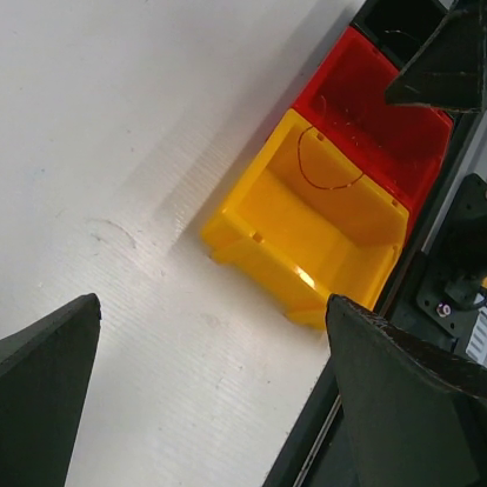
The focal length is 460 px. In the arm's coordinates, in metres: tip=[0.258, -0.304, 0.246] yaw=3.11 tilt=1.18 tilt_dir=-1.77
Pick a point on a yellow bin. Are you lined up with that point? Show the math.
Yellow bin: at (304, 224)
Spot straight below the gripper: (101, 345)
Gap right in the image ~ 0.186 m
Gap up in the image ~ 0.120 m
Image right, in the arm's axes = (cos(yaw), sin(yaw)) = (cos(3.11), sin(3.11)) = (-1.000, 0.032)
Image up, in the arm's axes = (-sin(yaw), cos(yaw)) = (-0.032, -1.000)
Move = gap right * image right + gap up * image up = 0.186 * (-1.000, 0.032) + 0.120 * (-0.032, -1.000) = (-0.190, -0.114) m
New position = tip + move = (0.258, -0.304) + (-0.190, -0.114) = (0.068, -0.418) m
Length of the move = sqrt((-0.190)**2 + (-0.114)**2) = 0.222 m
Lined up (within 0.02 m)? 0.222 >= 0.02, so no
